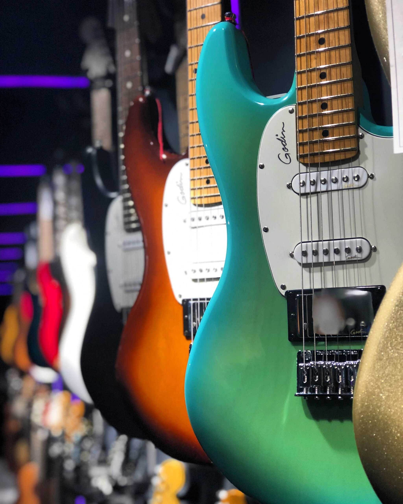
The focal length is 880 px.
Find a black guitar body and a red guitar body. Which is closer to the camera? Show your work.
Black guitar body: at (103, 324), depth ≈ 120.2 cm
Red guitar body: at (154, 305), depth ≈ 99.8 cm
Depths: 99.8 < 120.2
Answer: red guitar body
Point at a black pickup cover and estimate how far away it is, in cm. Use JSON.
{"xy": [308, 319], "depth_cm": 78.1}
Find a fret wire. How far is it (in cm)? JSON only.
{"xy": [327, 138], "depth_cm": 80.9}
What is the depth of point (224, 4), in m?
0.964
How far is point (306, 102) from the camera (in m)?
0.824
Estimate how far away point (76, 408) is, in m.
1.654
